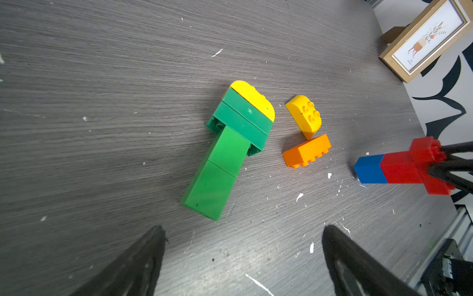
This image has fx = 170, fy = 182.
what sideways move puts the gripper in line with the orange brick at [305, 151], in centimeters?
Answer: Right by 7.9 cm
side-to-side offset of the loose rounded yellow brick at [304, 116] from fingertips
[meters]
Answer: Right by 0.092 m
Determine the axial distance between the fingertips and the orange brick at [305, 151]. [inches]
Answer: Roughly 4.5 in
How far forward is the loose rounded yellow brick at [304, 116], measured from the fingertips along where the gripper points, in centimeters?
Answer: Roughly 16.7 cm
